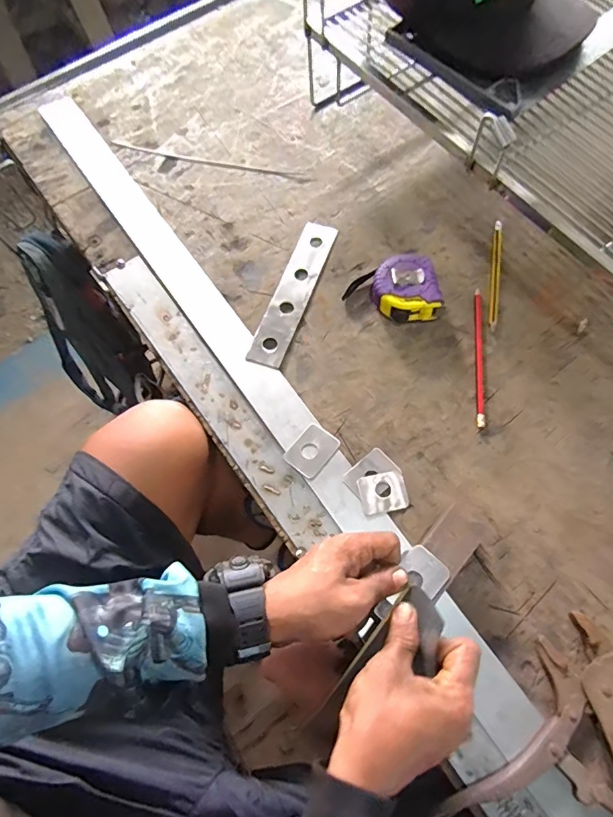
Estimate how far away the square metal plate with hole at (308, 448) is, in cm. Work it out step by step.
Opposite edges: (330, 433), (297, 472)
Real size across the view ≈ 5.2 cm
Size in pixels = sqrt((330 - 297)^2 + (472 - 433)^2) = 51 px
Focal length ≈ 450 px
Distance = focal length * real size / size in pixels = 450 * 5.2 / 51 = 45.9 cm
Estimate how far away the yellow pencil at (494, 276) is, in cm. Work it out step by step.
Opposite edges: (498, 220), (491, 331)
Real size across the view ≈ 12.9 cm
Size in pixels = sqrt((498 - 491)^2 + (331 - 220)^2) = 111 px
Distance = focal length * real size / size in pixels = 450 * 12.9 / 111 = 52.3 cm
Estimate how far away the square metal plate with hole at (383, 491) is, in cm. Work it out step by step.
Opposite edges: (359, 498), (405, 486)
Real size across the view ≈ 4.7 cm
Size in pixels = sqrt((405 - 359)^2 + (498 - 486)^2) = 48 px
Distance = focal length * real size / size in pixels = 450 * 4.7 / 48 = 44.1 cm
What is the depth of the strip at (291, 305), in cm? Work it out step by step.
Opposite edges: (324, 225), (260, 365)
Real size across the view ≈ 17.9 cm
Size in pixels = sqrt((324 - 260)^2 + (365 - 225)^2) = 154 px
Distance = focal length * real size / size in pixels = 450 * 17.9 / 154 = 52.3 cm
